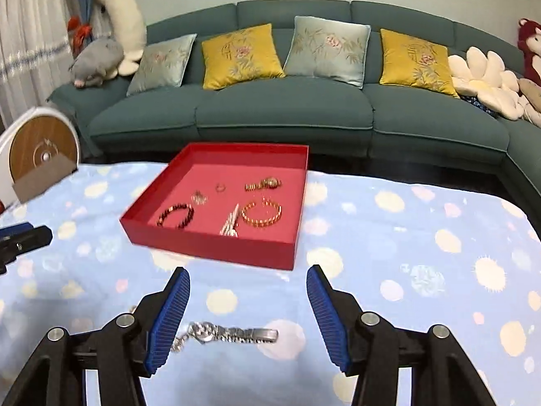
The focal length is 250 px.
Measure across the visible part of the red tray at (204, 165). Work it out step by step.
Physical span ≈ 24.9 cm
Opposite edges: (147, 187), (301, 208)
Apparent span = √((301 - 147)² + (208 - 187)²) = 155 px
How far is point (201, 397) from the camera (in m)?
0.18
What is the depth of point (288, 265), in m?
0.28
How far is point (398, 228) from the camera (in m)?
0.32
